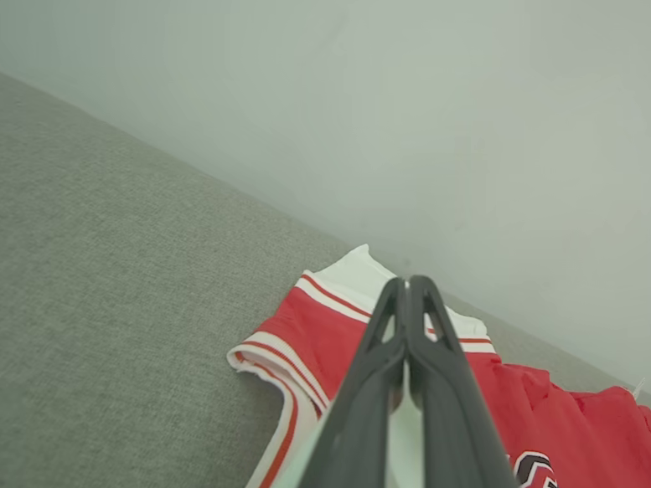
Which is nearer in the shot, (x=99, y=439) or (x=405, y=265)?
(x=99, y=439)

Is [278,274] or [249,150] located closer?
[278,274]

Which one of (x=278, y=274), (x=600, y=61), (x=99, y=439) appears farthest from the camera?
(x=600, y=61)

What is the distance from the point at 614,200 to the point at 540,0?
28.6 cm

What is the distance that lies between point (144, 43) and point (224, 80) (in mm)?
88

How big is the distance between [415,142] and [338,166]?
102 millimetres

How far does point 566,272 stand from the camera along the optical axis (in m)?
0.584

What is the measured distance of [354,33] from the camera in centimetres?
45.3

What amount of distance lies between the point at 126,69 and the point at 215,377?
1.447ft

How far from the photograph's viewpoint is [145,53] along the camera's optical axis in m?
0.490

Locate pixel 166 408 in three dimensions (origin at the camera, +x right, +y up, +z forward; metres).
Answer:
(-0.061, -0.064, 0.168)

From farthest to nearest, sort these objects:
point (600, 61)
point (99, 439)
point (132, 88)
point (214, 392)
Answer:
point (132, 88) > point (600, 61) > point (214, 392) > point (99, 439)

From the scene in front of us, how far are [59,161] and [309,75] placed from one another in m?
0.300

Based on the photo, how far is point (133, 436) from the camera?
156mm

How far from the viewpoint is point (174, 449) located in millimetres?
158

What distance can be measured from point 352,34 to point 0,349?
0.423m

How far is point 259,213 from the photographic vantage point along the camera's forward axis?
322 mm

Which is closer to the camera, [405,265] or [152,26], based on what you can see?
[152,26]

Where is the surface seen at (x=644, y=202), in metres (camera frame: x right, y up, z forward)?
(0.447, 0.059, 0.509)

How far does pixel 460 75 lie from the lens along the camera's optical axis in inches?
18.13

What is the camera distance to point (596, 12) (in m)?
0.403

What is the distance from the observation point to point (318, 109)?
501 mm

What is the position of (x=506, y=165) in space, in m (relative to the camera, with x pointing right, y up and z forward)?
(0.235, 0.104, 0.508)
